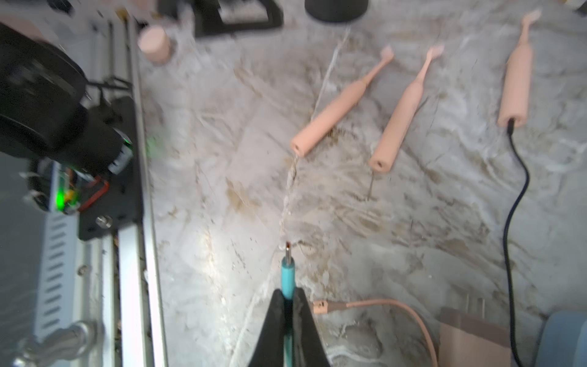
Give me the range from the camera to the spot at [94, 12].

About 391 millimetres.

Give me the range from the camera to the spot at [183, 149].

About 283 millimetres.

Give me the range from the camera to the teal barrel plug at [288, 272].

About 84 millimetres.

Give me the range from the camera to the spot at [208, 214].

About 245 millimetres.

